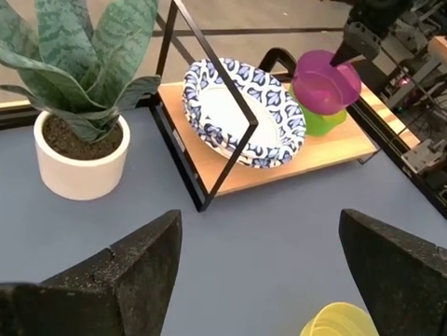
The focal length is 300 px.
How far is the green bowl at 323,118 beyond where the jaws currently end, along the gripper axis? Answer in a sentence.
The along-axis distance from the fingertips to the green bowl at 323,118 works out to 16.7 in.
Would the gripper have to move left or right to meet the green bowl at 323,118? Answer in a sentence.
To center on the green bowl at 323,118, the arm must translate right.
